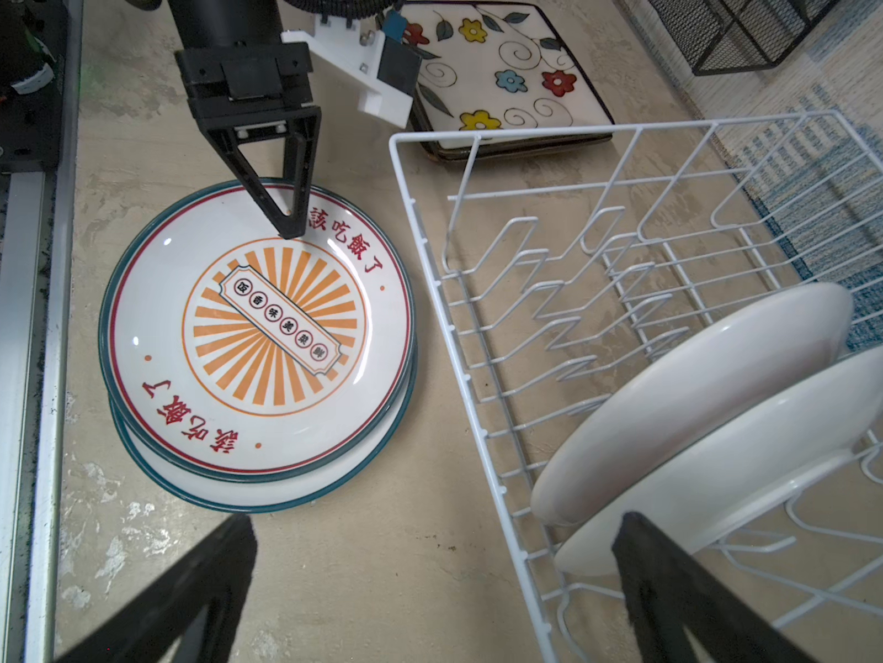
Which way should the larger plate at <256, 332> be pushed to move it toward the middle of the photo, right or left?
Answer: right
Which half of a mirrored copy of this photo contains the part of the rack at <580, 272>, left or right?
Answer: left
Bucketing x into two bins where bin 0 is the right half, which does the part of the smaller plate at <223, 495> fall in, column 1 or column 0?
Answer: column 1
